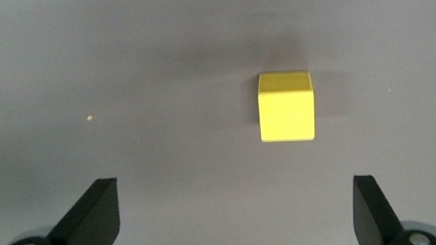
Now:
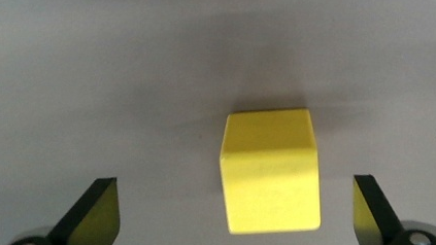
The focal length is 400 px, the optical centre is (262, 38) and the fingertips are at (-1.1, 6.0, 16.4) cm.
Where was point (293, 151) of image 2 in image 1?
[300, 92]
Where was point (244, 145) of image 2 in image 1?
[271, 89]
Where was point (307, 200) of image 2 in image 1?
[308, 120]
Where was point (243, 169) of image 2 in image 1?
[271, 100]
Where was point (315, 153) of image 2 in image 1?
[312, 93]
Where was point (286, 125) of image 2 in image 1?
[295, 79]
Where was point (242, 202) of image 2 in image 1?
[270, 121]
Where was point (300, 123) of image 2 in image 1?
[304, 78]
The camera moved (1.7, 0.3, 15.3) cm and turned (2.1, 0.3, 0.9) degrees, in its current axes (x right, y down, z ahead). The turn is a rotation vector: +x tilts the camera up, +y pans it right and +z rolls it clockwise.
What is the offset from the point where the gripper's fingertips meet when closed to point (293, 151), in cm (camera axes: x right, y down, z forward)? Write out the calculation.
In image 1: (300, 92)
Lens distortion: small
With the camera's turn undone = (300, 92) rotated by (-2.1, -0.3, -0.9) degrees = (299, 106)
Parallax in y = 106 − 151 = -45 px
Pixels from centre = 106 − 38 = 68 px
Depth = (focal length × move down − pixels from centre × move ahead) ÷ parallax = (400 × 0.3 − 68 × 15.3) ÷ (-45) = (120 − 1040.4) ÷ (-45) = -920.4 ÷ (-45) = 20.5 cm
Right of the camera = (x − centre x) × depth ÷ focal length = (293 − 262) × 20.5 ÷ 400 = 1.6 cm
Down from the camera = (y − centre y) × depth ÷ focal length = (151 − 38) × 20.5 ÷ 400 = 5.8 cm
Offset = (right, down, depth) − fingertips = (1.6, 5.8, 20.5) − (-1.1, 6.0, 16.4) = (2.7, -0.2, 4.1) cm
Between the fingers? no
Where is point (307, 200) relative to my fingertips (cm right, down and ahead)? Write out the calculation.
In image 1: (308, 120)
Lens distortion: small
With the camera's turn undone = (308, 120) rotated by (-2.1, -0.3, -0.9) degrees = (308, 135)
Parallax in y = 135 − 200 = -65 px
Pixels from centre = 135 − 38 = 97 px
Depth = (focal length × move down − pixels from centre × move ahead) ÷ parallax = (400 × 0.3 − 97 × 15.3) ÷ (-65) = (120 − 1484.1) ÷ (-65) = -1364.1 ÷ (-65) = 21.0 cm
Right of the camera = (x − centre x) × depth ÷ focal length = (307 − 262) × 21.0 ÷ 400 = 2.4 cm
Down from the camera = (y − centre y) × depth ÷ focal length = (200 − 38) × 21.0 ÷ 400 = 8.5 cm
Offset = (right, down, depth) − fingertips = (2.4, 8.5, 21.0) − (-1.1, 6.0, 16.4) = (3.5, 2.5, 4.6) cm
Between the fingers? no
